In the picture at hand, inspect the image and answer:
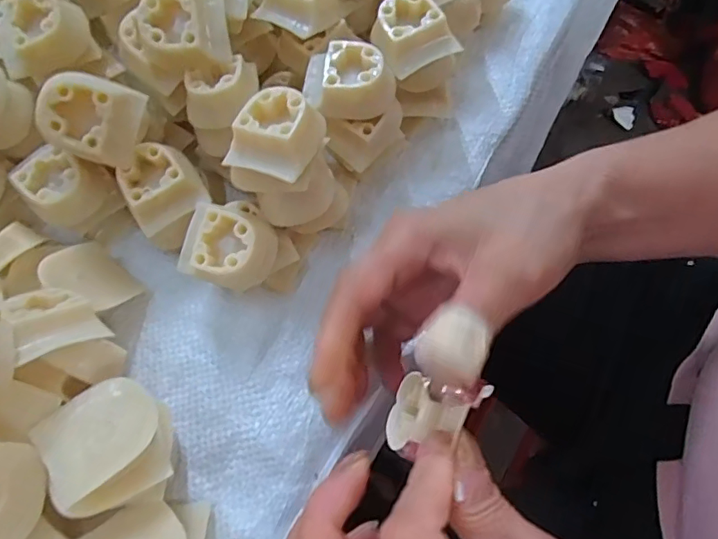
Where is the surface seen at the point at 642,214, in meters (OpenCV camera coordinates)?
(0.124, -0.024, 0.229)

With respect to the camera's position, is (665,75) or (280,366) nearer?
(280,366)

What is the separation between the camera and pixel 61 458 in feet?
0.695

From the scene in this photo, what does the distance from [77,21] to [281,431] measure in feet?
0.811

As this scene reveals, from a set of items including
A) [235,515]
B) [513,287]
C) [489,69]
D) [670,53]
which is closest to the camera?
[513,287]

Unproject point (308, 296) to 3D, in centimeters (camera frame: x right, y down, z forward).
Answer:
(-2.7, 1.4, 28.3)

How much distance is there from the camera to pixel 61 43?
27.7cm

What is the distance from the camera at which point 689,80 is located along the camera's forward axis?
1.164m

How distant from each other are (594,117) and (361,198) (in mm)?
1045

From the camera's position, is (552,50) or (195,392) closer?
(195,392)

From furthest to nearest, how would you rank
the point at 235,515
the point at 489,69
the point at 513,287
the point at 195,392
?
the point at 489,69 → the point at 195,392 → the point at 235,515 → the point at 513,287

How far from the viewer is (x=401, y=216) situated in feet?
0.675

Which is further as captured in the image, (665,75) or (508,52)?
(665,75)

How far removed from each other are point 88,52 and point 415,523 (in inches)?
11.55

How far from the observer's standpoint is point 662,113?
1157mm

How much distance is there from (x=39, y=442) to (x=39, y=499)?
0.88 inches

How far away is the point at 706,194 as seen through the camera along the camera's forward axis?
230 mm

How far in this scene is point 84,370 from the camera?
232 millimetres

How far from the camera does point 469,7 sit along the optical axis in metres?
0.304

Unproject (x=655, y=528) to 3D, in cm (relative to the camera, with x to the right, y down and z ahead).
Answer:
(17.1, 14.9, 30.2)

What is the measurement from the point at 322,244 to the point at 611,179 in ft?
0.488

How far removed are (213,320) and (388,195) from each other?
0.394 ft

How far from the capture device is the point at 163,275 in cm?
29.4
